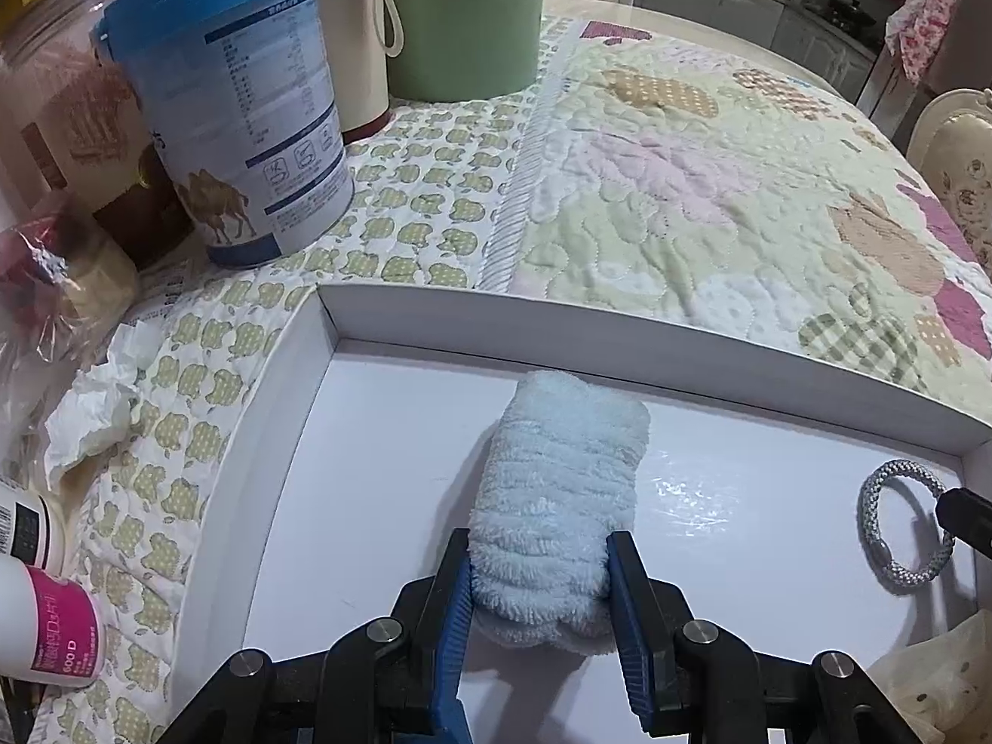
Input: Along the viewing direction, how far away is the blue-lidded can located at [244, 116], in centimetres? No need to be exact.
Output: 13 cm
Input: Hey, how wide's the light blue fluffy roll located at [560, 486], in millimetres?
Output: 43 mm
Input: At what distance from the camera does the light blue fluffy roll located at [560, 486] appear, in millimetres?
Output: 119 mm
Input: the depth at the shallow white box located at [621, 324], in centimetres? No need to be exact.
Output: 16 cm
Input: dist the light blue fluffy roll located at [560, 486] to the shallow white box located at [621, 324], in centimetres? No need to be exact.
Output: 7 cm
